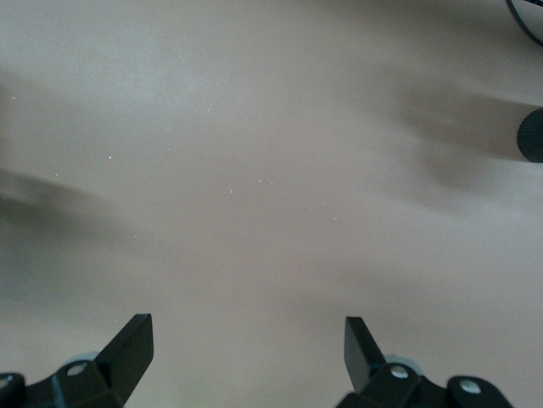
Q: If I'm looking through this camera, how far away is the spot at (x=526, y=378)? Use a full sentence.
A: Relative to the camera, the spot at (x=526, y=378) sits at a depth of 63.2 cm.
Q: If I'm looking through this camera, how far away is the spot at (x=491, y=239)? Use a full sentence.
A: Relative to the camera, the spot at (x=491, y=239) sits at a depth of 59.1 cm.
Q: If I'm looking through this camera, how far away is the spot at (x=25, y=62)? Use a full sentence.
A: Relative to the camera, the spot at (x=25, y=62) sits at a depth of 54.8 cm.
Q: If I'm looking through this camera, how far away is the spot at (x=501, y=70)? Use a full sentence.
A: Relative to the camera, the spot at (x=501, y=70) sits at a depth of 54.6 cm.
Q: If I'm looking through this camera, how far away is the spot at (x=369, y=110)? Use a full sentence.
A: Relative to the camera, the spot at (x=369, y=110) sits at a depth of 55.8 cm.
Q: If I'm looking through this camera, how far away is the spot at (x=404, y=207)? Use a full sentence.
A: Relative to the camera, the spot at (x=404, y=207) sits at a depth of 58.3 cm.
